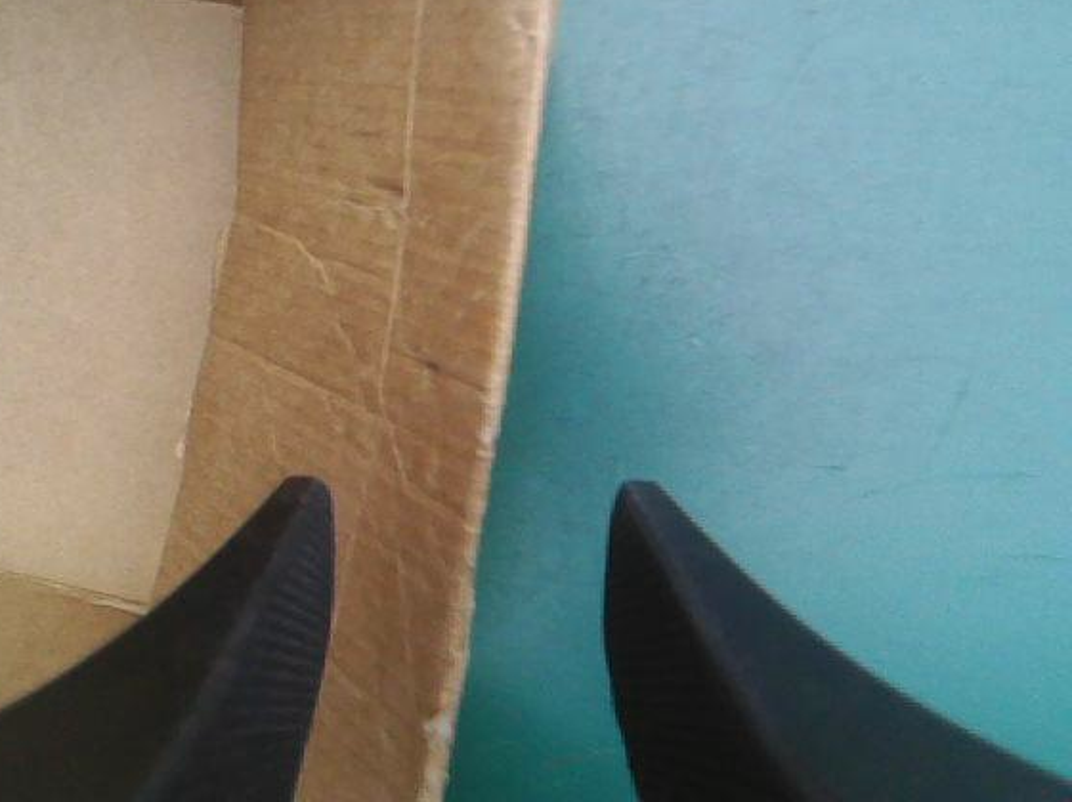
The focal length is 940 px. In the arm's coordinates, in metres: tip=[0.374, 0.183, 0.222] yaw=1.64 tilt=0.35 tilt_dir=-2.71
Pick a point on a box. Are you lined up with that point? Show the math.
Box: pixel (119, 329)
Where the gripper would land: (526, 401)
Error right in the image ≈ -0.112 m
Error up in the image ≈ 0.017 m
Image right, in the arm's axes = (cos(yaw), sin(yaw)) = (cos(1.64), sin(1.64)) = (-0.069, 0.998)
Image up, in the arm's axes = (-sin(yaw), cos(yaw)) = (-0.998, -0.069)
Move = error right × image right + error up × image up = -0.112 × (-0.069, 0.998) + 0.017 × (-0.998, -0.069) = (-0.009, -0.113) m
Target = tip + move = (0.374, 0.183) + (-0.009, -0.113) = (0.365, 0.070) m
Length of the move = √((-0.009)² + (-0.113)²) = 0.113 m
Lined up (within 0.02 m)? 0.113 ≥ 0.02, so no
